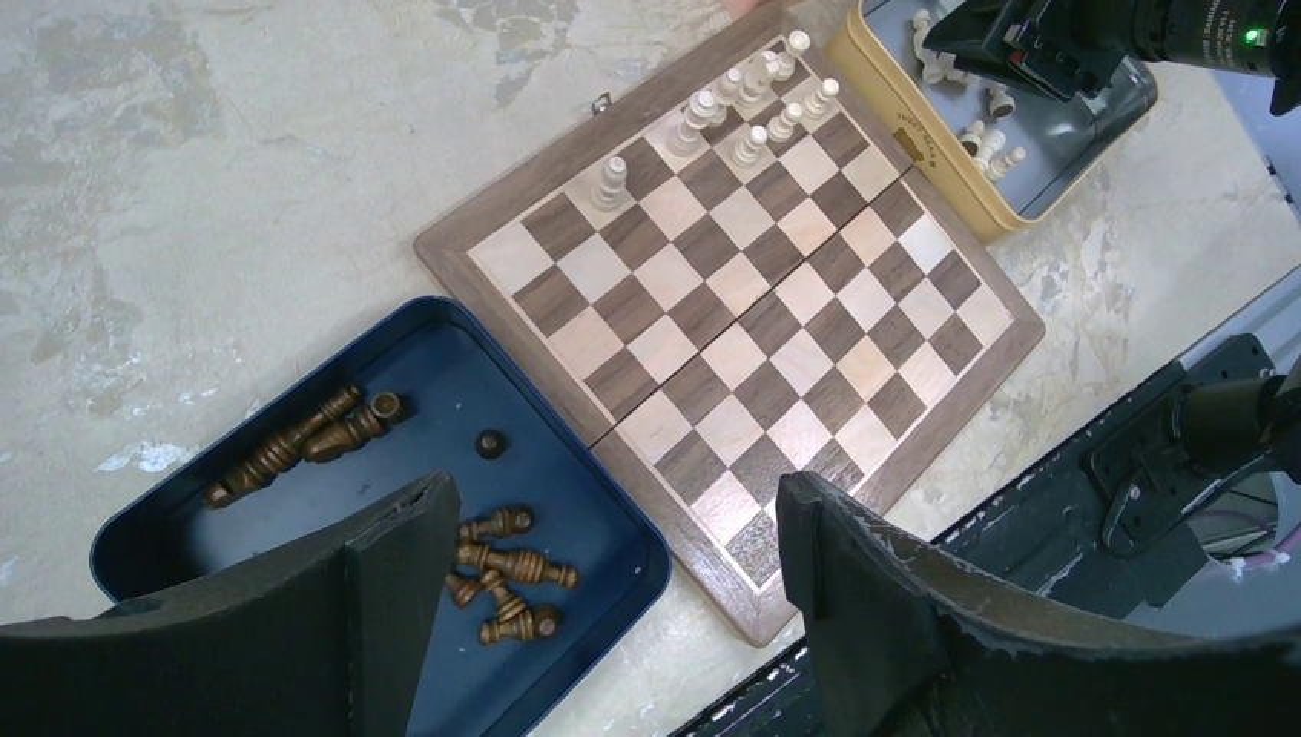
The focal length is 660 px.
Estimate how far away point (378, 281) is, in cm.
35.9
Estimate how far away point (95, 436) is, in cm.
31.3
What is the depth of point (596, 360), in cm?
35.6
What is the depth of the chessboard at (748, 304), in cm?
38.7
